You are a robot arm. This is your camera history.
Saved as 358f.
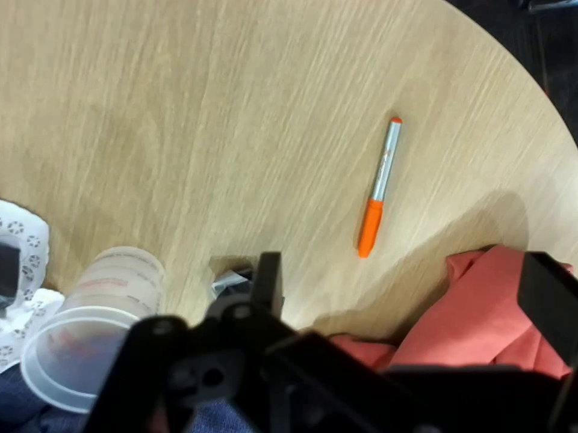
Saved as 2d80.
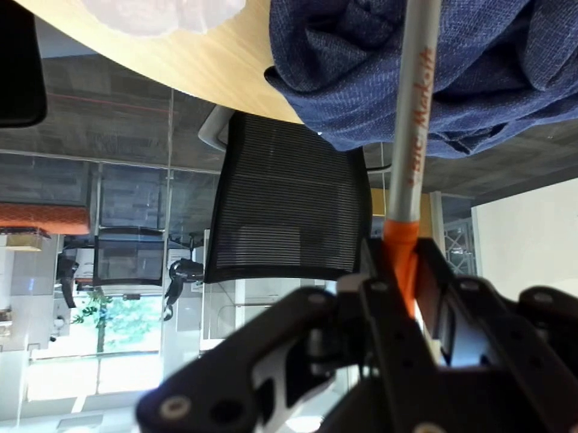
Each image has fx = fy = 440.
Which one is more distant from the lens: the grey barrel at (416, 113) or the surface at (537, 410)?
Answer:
The grey barrel at (416, 113)
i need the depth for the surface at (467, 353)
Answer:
~11.0cm
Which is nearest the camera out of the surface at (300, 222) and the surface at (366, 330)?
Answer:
The surface at (366, 330)
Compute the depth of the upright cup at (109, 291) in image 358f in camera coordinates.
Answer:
~33.8cm
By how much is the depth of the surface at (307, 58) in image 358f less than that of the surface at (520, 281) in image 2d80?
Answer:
411.5cm
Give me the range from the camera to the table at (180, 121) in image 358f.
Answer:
~35.6cm
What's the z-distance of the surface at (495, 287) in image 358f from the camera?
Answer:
~40.3cm
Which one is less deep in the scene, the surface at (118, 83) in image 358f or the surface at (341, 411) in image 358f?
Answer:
The surface at (341, 411) in image 358f
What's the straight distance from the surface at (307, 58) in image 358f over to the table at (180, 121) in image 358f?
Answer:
~11.1cm
